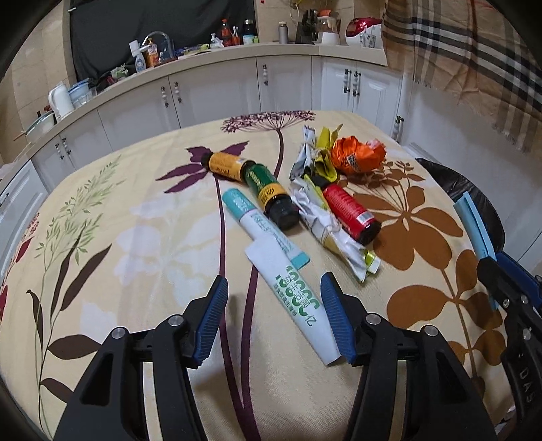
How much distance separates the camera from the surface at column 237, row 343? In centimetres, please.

10.8

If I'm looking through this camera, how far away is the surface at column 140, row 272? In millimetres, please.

141

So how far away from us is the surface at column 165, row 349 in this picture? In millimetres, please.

57

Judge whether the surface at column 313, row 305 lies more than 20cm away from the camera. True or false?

False

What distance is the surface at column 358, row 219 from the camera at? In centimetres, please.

13.6

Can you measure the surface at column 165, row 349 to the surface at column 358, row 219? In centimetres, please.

13.4

